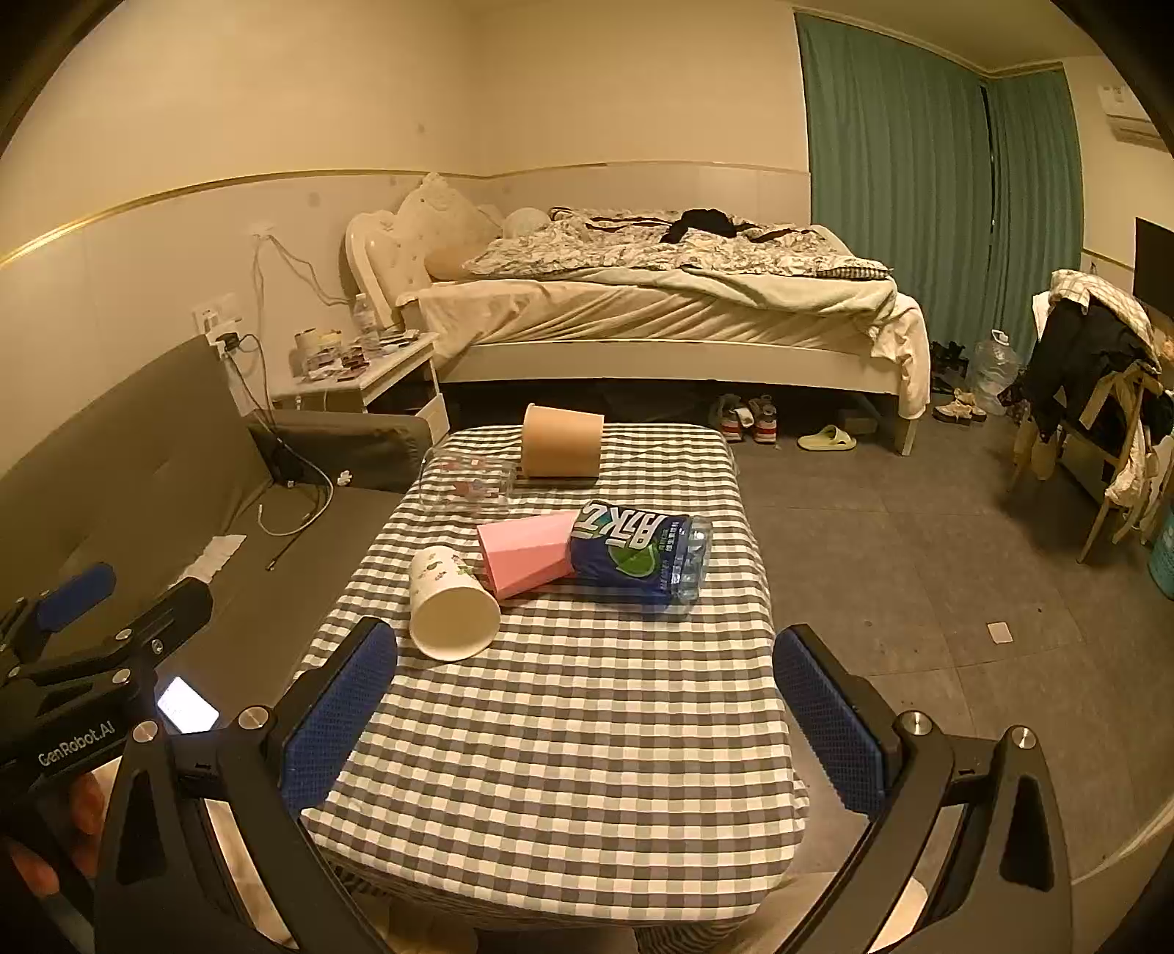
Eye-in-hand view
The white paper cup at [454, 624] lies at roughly 32.5 cm from the camera.
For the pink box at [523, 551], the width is 7.1 cm.
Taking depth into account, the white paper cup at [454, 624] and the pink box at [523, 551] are 8.3 cm apart.
